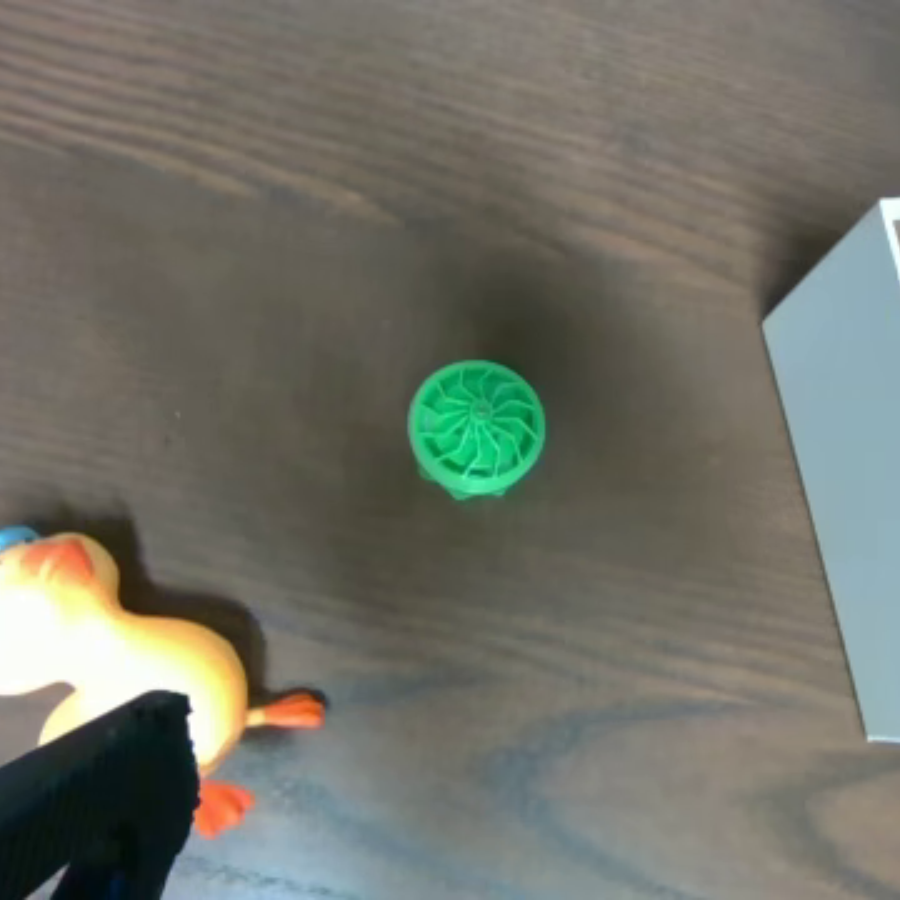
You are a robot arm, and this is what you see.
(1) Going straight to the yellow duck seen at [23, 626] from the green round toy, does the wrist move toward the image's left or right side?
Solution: left
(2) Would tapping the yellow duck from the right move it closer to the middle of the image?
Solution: no
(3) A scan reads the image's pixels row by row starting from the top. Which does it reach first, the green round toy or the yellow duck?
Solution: the green round toy
